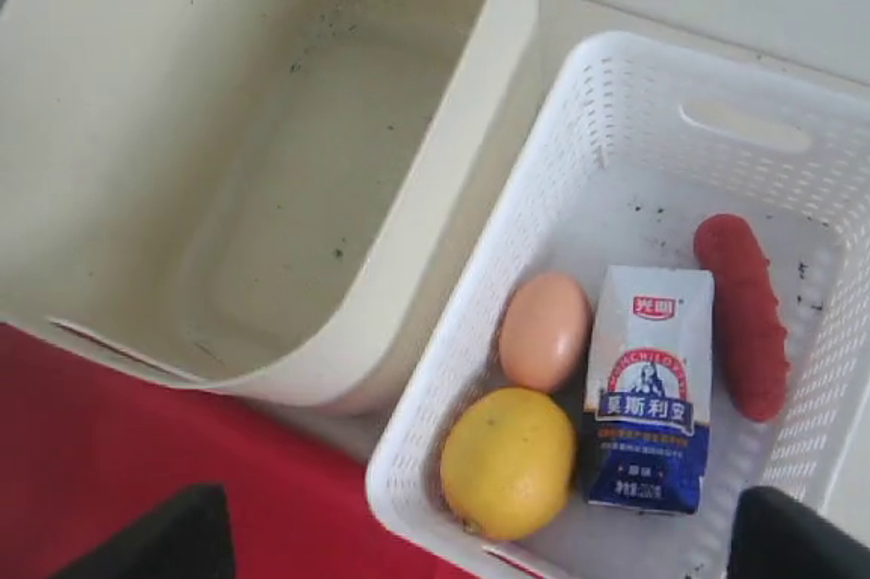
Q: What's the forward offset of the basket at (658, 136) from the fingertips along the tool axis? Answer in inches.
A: Counting only the direction the gripper points, the basket at (658, 136) is ahead of the jaw tips by 10.0 in.
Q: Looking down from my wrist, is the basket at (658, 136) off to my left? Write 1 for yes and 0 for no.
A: 0
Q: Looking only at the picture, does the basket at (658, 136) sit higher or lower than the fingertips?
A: The basket at (658, 136) is higher in the picture.
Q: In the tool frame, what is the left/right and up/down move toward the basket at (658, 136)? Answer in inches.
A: To line the gripper up with the basket at (658, 136) in its own frame, it should move 3.3 in right and 1.5 in up.
